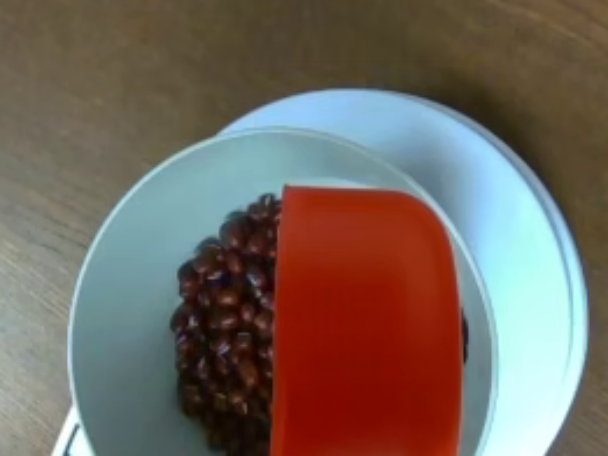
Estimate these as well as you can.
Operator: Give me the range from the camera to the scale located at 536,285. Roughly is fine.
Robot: 22 centimetres.
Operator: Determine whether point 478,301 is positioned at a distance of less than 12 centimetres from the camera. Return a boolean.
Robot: False
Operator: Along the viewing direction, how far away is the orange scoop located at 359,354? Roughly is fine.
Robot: 11 centimetres.
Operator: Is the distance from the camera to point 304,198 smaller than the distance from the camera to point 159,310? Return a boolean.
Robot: True
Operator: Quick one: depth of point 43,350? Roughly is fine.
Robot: 32 centimetres.
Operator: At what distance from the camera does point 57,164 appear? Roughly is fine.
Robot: 32 centimetres.
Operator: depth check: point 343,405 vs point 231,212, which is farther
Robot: Point 231,212.
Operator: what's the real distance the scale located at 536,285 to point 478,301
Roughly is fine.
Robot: 5 centimetres.
